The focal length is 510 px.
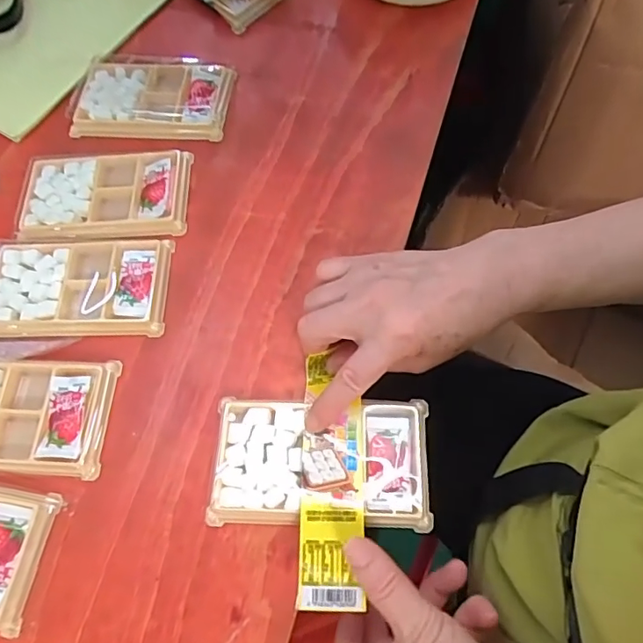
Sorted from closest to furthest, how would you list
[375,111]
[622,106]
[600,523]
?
1. [600,523]
2. [375,111]
3. [622,106]

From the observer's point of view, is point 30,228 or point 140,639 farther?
point 30,228

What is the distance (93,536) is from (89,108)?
1.155ft

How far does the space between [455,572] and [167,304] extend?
268 millimetres

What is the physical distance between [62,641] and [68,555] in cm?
4.6

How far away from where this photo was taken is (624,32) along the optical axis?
53.2 centimetres

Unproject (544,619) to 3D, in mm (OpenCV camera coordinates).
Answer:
(127, 170, 288)

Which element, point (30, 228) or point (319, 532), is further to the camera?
point (30, 228)

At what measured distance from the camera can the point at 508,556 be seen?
0.318m

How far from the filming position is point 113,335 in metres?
0.372

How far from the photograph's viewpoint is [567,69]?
579 millimetres

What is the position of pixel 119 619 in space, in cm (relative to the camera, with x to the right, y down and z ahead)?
(-12.1, 17.8, 30.1)

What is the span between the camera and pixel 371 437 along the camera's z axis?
326 mm

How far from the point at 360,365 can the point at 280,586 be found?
14.1 cm

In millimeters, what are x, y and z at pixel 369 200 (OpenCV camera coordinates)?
(38, -96, 403)

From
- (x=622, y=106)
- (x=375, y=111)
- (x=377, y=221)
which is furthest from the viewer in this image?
(x=622, y=106)

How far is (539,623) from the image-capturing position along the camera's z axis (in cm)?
28.9

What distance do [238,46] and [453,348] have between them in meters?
0.358

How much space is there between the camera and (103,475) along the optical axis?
33.6 cm

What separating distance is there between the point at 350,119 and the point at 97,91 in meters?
0.229

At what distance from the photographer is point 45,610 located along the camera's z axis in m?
0.306

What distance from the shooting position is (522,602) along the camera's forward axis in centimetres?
30.1

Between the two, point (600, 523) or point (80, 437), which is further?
point (80, 437)
